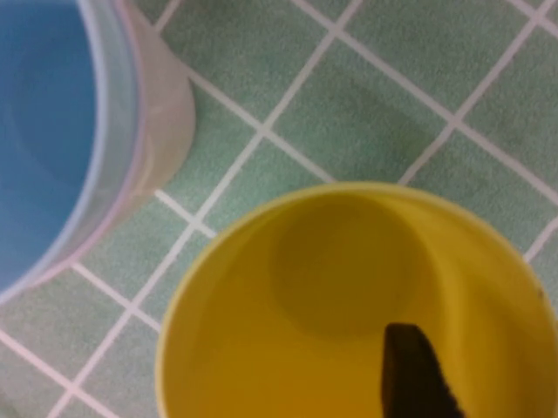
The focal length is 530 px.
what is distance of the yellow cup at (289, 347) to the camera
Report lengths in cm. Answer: 17.6cm
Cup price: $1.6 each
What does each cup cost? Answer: $1.6
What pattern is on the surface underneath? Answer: It has a grid of pale lines on a grayish-green background.
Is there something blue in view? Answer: Yes, inside a container at the left.
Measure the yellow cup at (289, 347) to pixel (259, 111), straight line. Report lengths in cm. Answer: 8.3cm
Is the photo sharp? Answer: No, it's rather blurry.
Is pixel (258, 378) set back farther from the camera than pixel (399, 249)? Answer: no
